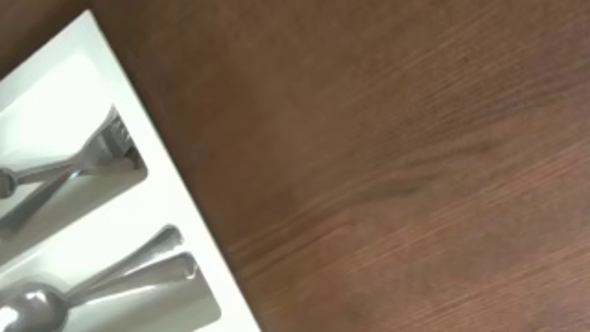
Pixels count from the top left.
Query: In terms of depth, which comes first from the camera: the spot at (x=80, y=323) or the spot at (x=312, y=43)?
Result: The spot at (x=312, y=43).
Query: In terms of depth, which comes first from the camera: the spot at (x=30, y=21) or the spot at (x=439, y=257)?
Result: The spot at (x=439, y=257).
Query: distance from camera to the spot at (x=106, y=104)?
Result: 43.1 centimetres.
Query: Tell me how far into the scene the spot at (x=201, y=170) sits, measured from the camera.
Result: 42.4 centimetres.
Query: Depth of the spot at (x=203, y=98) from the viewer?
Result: 41.4 centimetres.
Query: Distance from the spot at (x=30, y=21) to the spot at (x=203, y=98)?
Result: 16.5 centimetres.
